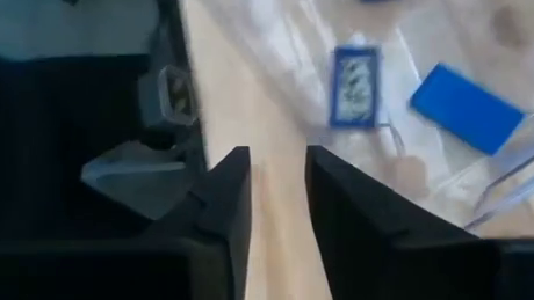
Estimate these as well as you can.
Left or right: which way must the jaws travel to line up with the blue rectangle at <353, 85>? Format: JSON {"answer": "right"}
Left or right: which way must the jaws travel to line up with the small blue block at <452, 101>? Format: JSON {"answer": "right"}
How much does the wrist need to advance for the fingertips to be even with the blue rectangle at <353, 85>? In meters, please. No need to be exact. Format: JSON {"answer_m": 0.17}
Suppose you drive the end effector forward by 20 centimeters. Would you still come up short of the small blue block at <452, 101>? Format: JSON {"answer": false}
